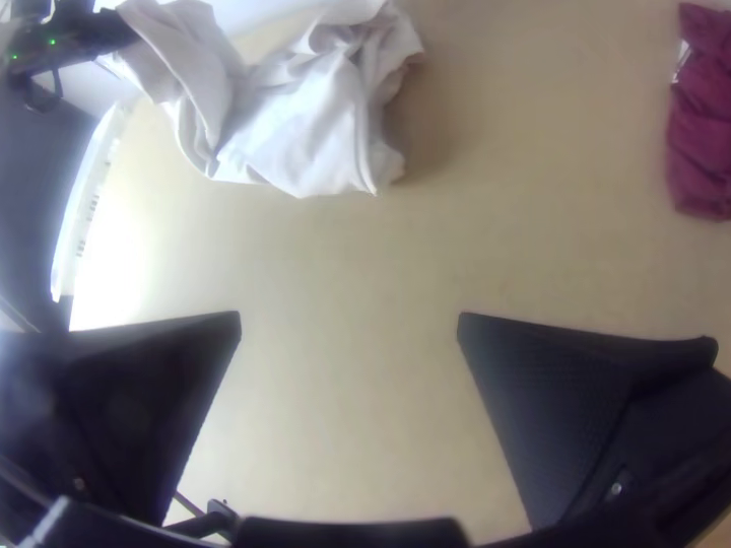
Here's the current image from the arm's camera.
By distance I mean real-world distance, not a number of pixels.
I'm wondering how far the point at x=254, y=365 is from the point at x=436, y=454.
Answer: roughly 203 mm
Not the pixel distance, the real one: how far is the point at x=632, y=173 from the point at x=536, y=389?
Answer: roughly 267 mm
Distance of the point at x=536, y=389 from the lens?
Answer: roughly 69 mm
